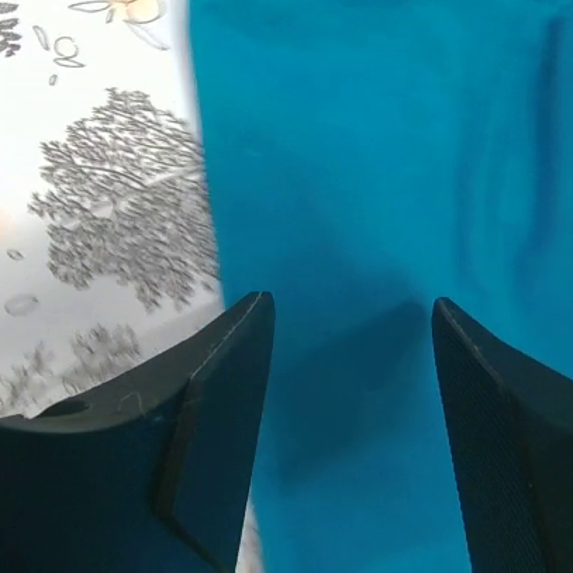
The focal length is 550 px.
end effector tip to the teal cloth at pixel 494,104 distance (m)	0.086
